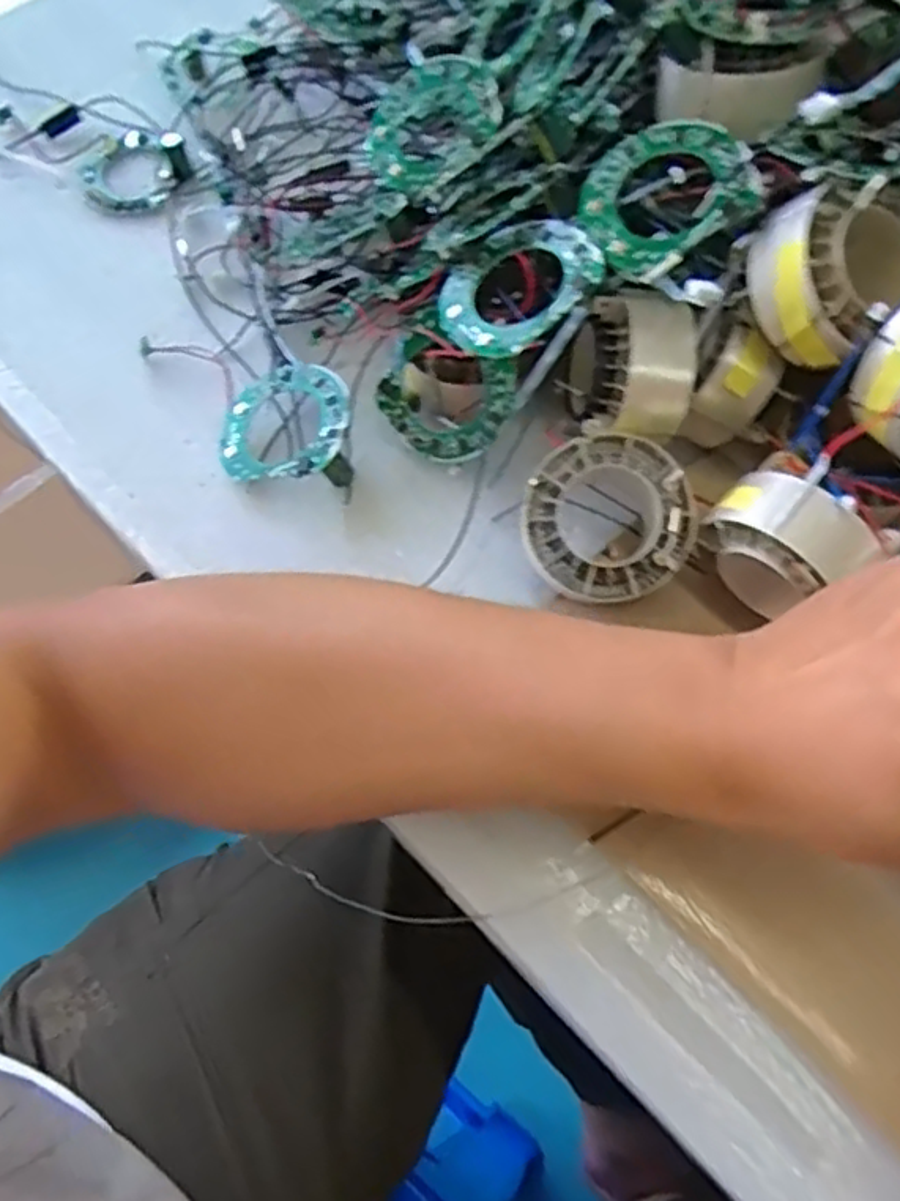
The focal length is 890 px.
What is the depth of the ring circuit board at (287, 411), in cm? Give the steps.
Opposite edges: (223, 425), (350, 425)
Physical span ≈ 5.9 cm
Span in pixels = 350 − 223 = 127 px
Distance from the camera = focal length × physical span ÷ span in pixels = 890 × 5.9 ÷ 127 = 41.3 cm
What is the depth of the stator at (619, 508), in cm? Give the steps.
Opposite edges: (519, 518), (699, 518)
Physical span ≈ 7.2 cm
Span in pixels = 699 − 519 = 180 px
Distance from the camera = focal length × physical span ÷ span in pixels = 890 × 7.2 ÷ 180 = 35.6 cm
